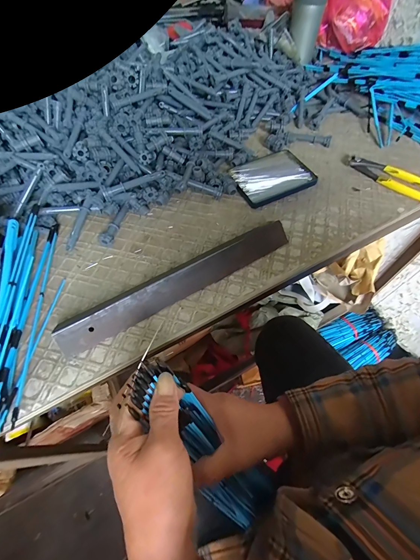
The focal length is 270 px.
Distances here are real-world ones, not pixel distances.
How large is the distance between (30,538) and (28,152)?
108.8 cm

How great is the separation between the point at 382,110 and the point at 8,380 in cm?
76.3

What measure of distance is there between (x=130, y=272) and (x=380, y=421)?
1.101 feet

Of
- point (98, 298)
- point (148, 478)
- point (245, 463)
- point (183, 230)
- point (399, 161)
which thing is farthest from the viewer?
point (399, 161)

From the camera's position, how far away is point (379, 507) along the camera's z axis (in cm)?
17.9

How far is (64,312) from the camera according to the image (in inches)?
13.72

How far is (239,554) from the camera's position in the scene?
1.112ft

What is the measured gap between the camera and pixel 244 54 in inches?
21.33

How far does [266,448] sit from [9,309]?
322 mm

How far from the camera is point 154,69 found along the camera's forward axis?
47.9 cm

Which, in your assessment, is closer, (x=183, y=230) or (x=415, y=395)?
(x=415, y=395)

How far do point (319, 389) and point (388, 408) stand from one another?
0.07 meters

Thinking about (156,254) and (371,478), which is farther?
(156,254)

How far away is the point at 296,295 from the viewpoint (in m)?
0.94

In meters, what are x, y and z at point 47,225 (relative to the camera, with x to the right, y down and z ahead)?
(-0.240, -0.083, 0.409)

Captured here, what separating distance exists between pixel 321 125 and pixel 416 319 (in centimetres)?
80.4

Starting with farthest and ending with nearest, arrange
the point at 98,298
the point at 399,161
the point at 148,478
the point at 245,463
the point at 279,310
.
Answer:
the point at 279,310 > the point at 399,161 > the point at 98,298 > the point at 245,463 > the point at 148,478

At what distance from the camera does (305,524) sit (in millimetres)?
183

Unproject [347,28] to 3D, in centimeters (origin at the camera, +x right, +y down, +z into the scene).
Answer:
(32.7, -59.7, 60.4)

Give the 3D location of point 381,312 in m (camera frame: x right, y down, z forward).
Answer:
(0.696, 0.128, 1.080)

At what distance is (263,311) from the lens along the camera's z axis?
39.39 inches

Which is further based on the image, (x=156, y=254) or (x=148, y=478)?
(x=156, y=254)

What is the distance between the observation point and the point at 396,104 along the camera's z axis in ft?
1.71
